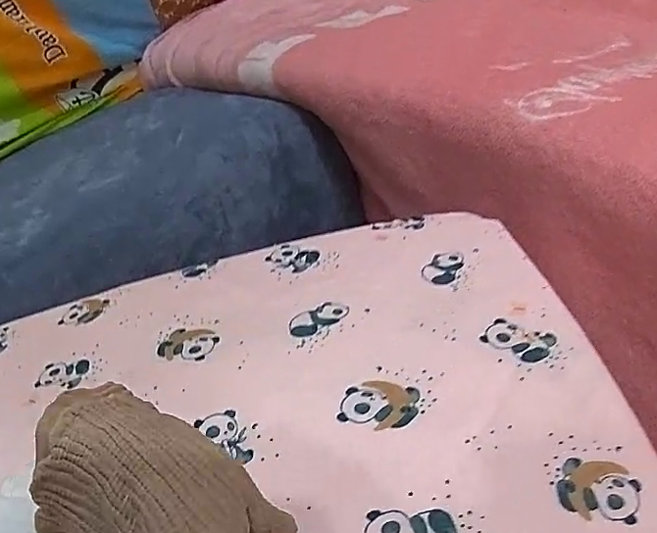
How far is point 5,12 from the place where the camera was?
739mm

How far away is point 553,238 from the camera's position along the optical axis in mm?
410

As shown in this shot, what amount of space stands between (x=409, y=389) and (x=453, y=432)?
0.032m

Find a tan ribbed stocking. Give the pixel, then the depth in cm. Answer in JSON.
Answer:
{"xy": [148, 486], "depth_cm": 11.8}

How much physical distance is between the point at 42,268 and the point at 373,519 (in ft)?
1.443

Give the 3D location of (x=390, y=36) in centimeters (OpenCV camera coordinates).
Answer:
(7.6, -24.3, 61.0)

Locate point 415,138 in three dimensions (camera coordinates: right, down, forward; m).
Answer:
(0.076, -0.110, 0.509)

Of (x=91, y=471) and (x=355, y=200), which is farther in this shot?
(x=355, y=200)

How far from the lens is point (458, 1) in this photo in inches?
28.40

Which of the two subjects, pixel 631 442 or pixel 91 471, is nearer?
pixel 91 471

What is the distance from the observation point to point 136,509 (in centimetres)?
11.4

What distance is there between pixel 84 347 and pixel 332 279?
0.151m

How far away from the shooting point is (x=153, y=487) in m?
0.118

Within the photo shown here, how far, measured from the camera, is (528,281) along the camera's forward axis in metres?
0.317

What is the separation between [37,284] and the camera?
1.720 ft

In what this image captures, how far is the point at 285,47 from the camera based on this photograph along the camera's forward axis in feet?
2.219

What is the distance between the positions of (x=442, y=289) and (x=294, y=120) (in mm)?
396

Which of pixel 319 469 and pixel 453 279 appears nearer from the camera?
pixel 319 469
